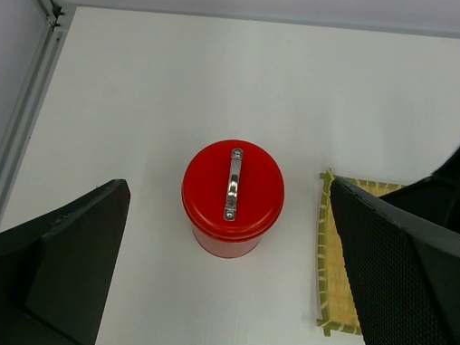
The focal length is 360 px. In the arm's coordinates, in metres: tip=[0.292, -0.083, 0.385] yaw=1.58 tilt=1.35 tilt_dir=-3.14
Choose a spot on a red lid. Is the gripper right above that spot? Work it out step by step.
Red lid: pixel (261, 184)
Spot straight below the gripper: (216, 282)
Gap right in the picture: about 0.042 m
Gap up in the picture: about 0.080 m
Picture right, in the arm's axes = (cos(yaw), sin(yaw)) = (cos(1.58), sin(1.58)) = (-0.009, 1.000)
Picture up, in the arm's axes = (-sin(yaw), cos(yaw)) = (-1.000, -0.009)
Move = gap right * picture right + gap up * picture up = 0.042 * (-0.009, 1.000) + 0.080 * (-1.000, -0.009) = (-0.080, 0.041) m
Target = tip + move = (0.292, -0.083) + (-0.080, 0.041) = (0.212, -0.042) m
Length of the move = sqrt((-0.080)^2 + 0.041^2) = 0.090 m
Lined up (within 0.02 m)? 0.090 >= 0.02, so no
